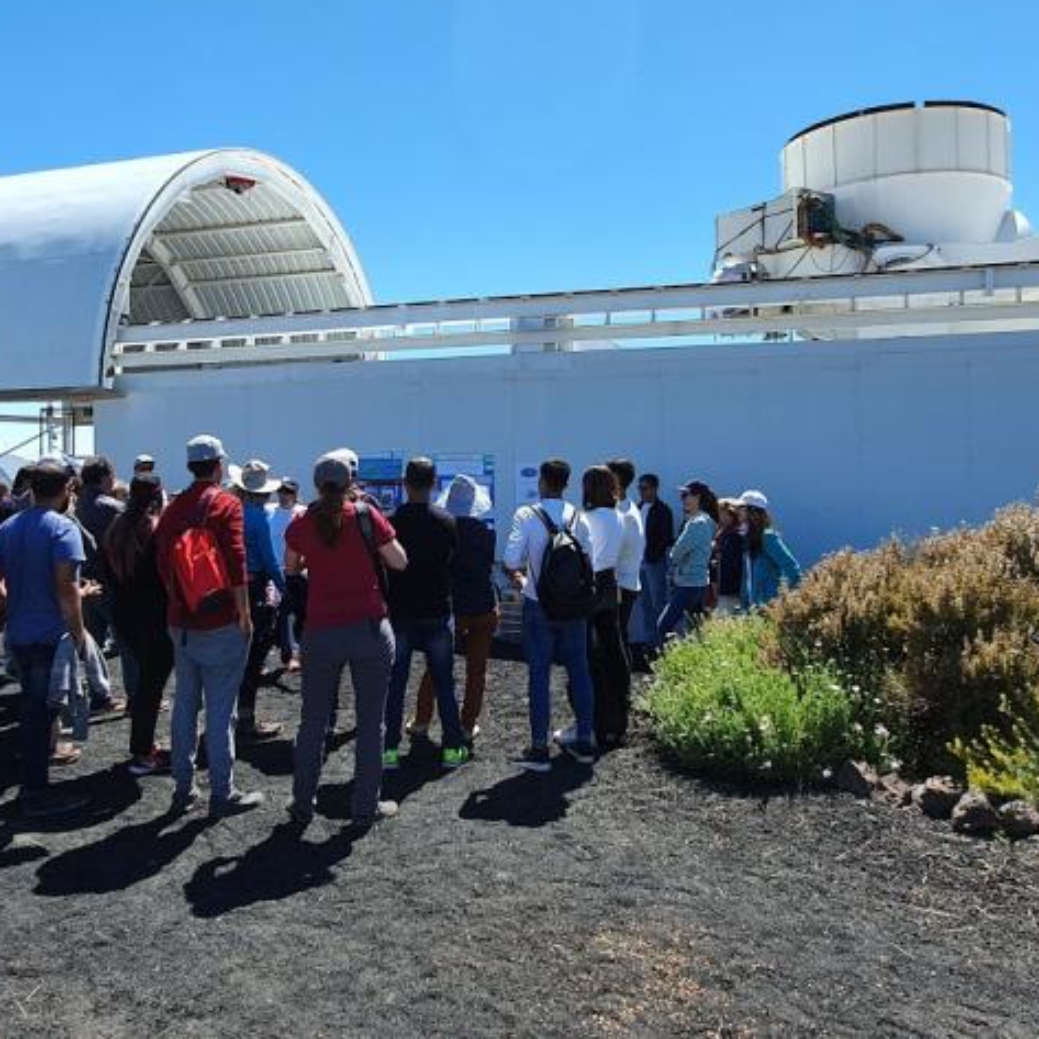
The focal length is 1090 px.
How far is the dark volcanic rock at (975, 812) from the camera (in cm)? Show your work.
Endpoints: (950, 816), (999, 816)
Real size ≈ 23.9 cm
Size in the image = 999 - 950 = 49 px
Distance = focal length · real size / size in the image = 1090 · 23.9 / 49 = 531.7 cm
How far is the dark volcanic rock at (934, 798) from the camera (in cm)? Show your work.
Endpoints: (911, 794), (962, 794)
Real size ≈ 26.3 cm
Size in the image = 962 - 911 = 51 px
Distance = focal length · real size / size in the image = 1090 · 26.3 / 51 = 562.1 cm
